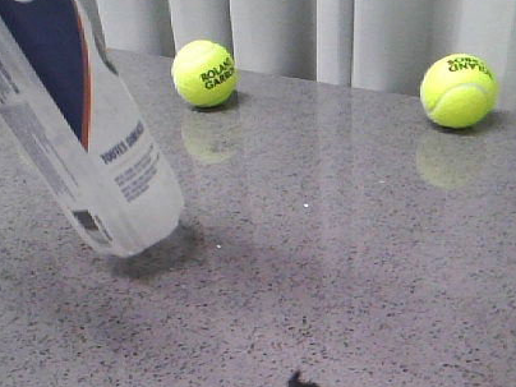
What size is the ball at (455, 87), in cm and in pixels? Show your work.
True size ≈ 6.5 cm
Edges: (438, 61), (477, 120)
Apparent size = sqrt((477 - 438)^2 + (120 - 61)^2) = 71 px
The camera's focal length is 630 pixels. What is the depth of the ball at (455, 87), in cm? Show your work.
Depth = focal length * true size / apparent size = 630 * 6.5 / 71 = 57.7 cm
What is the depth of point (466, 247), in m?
0.442
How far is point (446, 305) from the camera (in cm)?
38.9
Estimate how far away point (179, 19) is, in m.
0.819
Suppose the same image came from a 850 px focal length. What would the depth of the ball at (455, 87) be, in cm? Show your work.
Depth = focal length * true size / apparent size = 850 * 6.5 / 71 = 77.8 cm
